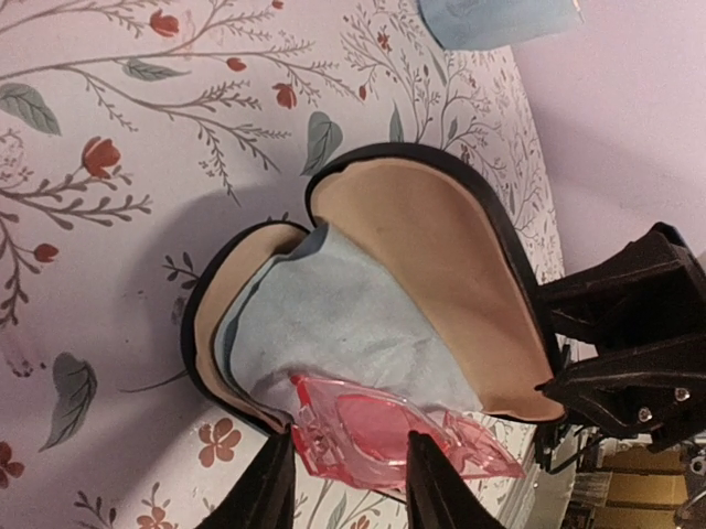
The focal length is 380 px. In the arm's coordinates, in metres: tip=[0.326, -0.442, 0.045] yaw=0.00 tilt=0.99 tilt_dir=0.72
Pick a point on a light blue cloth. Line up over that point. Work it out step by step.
Light blue cloth: pixel (464, 24)
Spot straight below the gripper: (303, 434)
Error right in the image: about 0.126 m
Error up in the image: about 0.232 m
Image right, in the arm's axes = (cos(yaw), sin(yaw)) = (cos(0.00), sin(0.00)) = (1.000, 0.000)
Image up, in the arm's axes = (-sin(yaw), cos(yaw)) = (0.000, 1.000)
Move = error right * image right + error up * image up = 0.126 * (1.000, 0.000) + 0.232 * (0.000, 1.000) = (0.126, 0.232) m
New position = tip + move = (0.326, -0.442) + (0.126, 0.232) = (0.452, -0.210) m
Length of the move = sqrt(0.126^2 + 0.232^2) = 0.264 m
Lined up already (within 0.02 m)? 0.264 >= 0.02, so no
